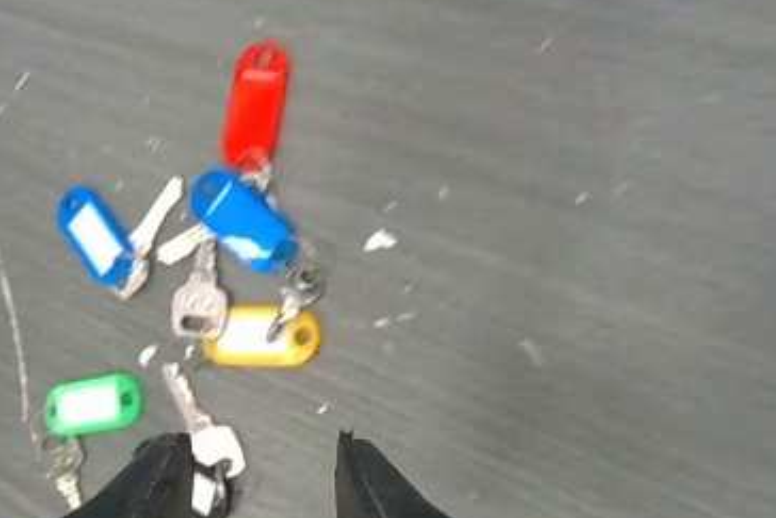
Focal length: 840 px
If x-coordinates increased from the right edge toward the left edge, would the green tag at column 94, row 403 have a higher x-coordinate than the yellow tag at column 246, row 346? Format: JSON
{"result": "yes"}
Along the camera's left-right direction, which way would the yellow tag at column 246, row 346 have to move to get closer to the green tag at column 94, row 403: right or left? Format: JSON
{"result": "left"}
Reading the image from its top edge downward, does the key at column 197, row 303 come before the green tag at column 94, row 403? Format: JSON
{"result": "yes"}
